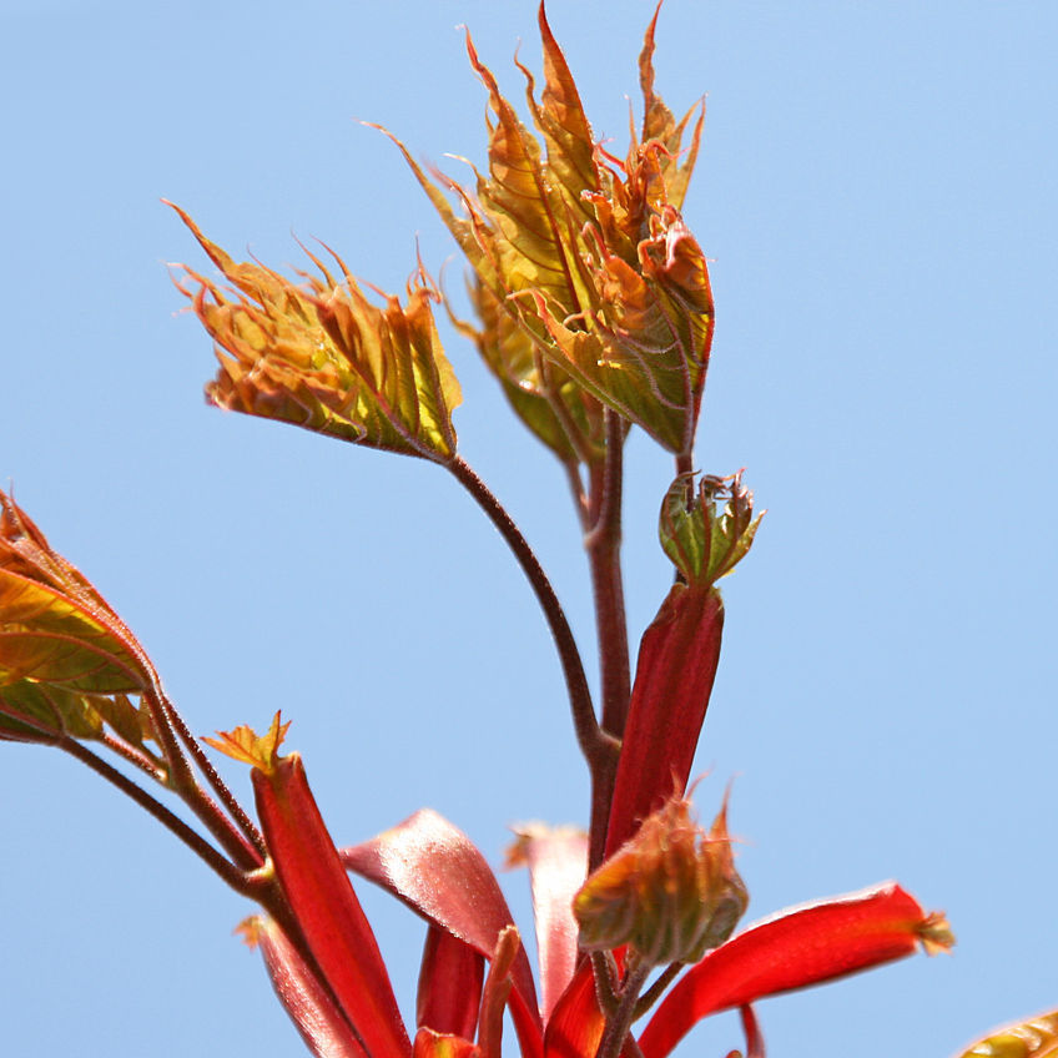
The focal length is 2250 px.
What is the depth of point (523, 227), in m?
0.260
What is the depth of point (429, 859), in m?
0.268
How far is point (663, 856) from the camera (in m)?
0.213
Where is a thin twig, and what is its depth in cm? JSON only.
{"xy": [549, 613], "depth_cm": 26.1}
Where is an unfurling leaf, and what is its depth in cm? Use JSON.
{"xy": [327, 353], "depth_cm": 25.5}
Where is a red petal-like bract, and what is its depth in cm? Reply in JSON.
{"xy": [330, 915], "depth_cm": 25.3}
